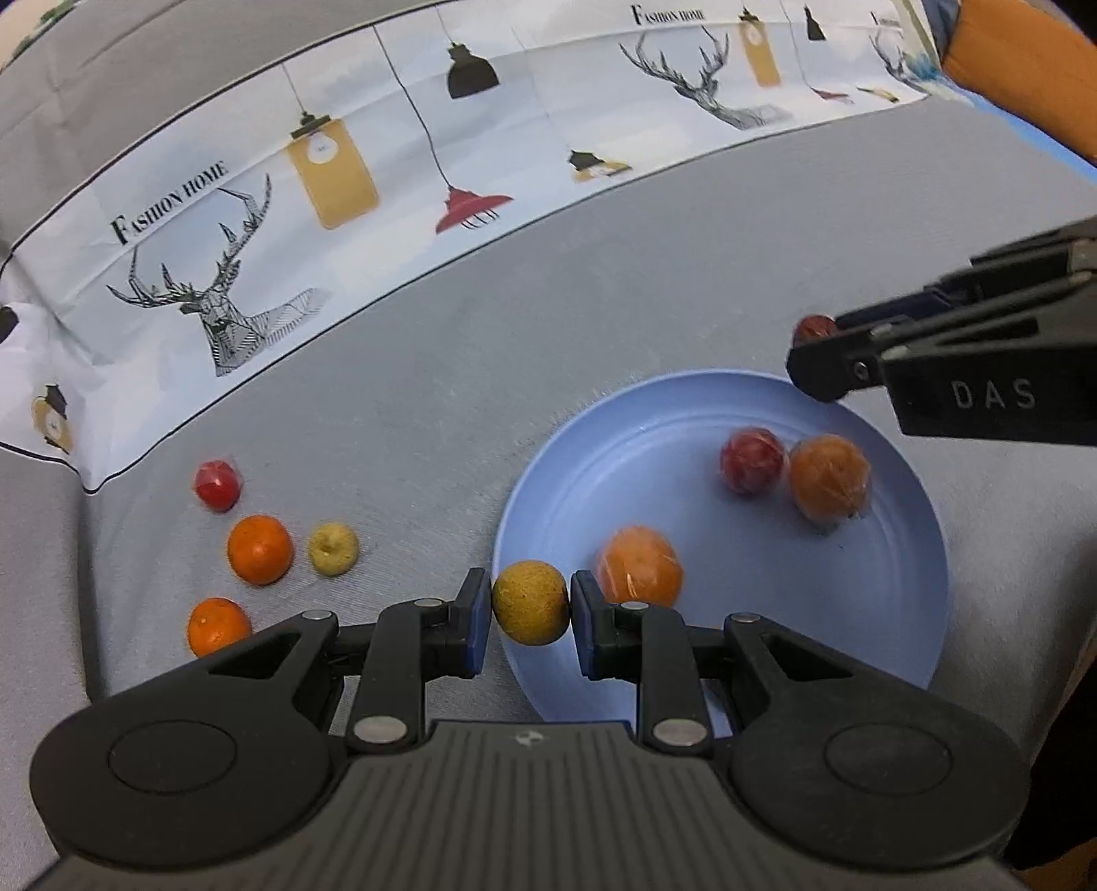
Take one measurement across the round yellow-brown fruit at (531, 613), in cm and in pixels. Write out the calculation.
Physical span ≈ 2.5 cm
Edge pixels: (528, 560), (533, 645)
Span in the image = √((533 − 528)² + (645 − 560)²) = 85 px
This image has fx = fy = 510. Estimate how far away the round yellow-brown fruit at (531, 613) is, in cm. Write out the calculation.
Distance = focal length × physical span ÷ span in the image = 510 × 2.5 ÷ 85 = 15.0 cm
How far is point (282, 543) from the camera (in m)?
0.253
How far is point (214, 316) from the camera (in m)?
0.403
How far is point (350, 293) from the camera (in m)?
0.411
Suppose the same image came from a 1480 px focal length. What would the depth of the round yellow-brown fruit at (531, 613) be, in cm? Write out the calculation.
Distance = focal length × physical span ÷ span in the image = 1480 × 2.5 ÷ 85 = 43.5 cm
